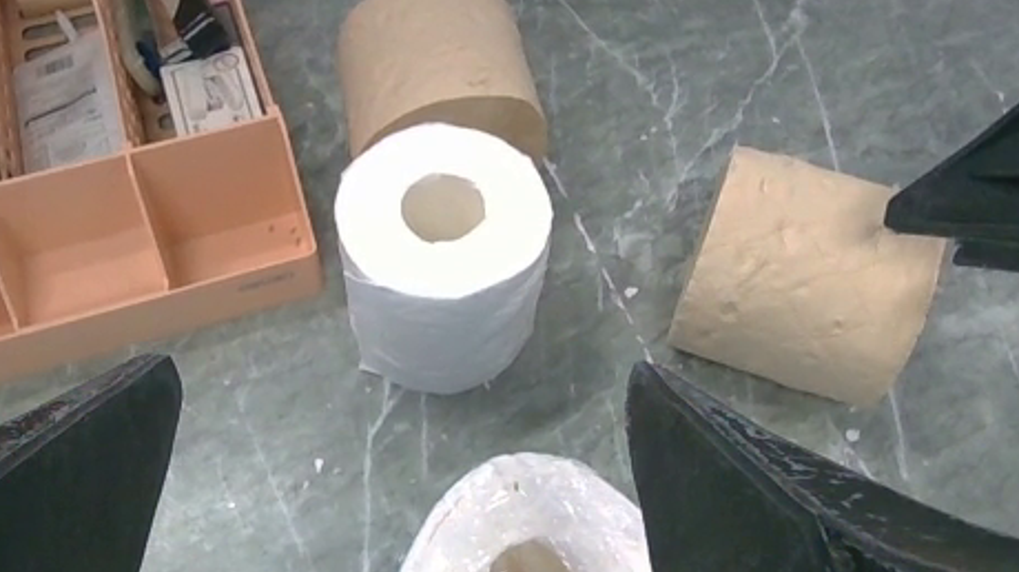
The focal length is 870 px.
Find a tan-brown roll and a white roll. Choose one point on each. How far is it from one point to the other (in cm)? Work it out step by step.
Tan-brown roll: pixel (807, 298), depth ≈ 40.7 cm
White roll: pixel (444, 213), depth ≈ 43.2 cm
Difference in the image plane ≈ 17.6 cm
Depth difference = 43.2 − 40.7 = 2.5 cm
Straight-line distance = √(difference in the image plane² + depth difference²) = √(17.6² + 2.5²) = 17.8 cm
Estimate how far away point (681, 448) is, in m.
0.11
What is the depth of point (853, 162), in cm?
56.5
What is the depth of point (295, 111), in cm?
58.8
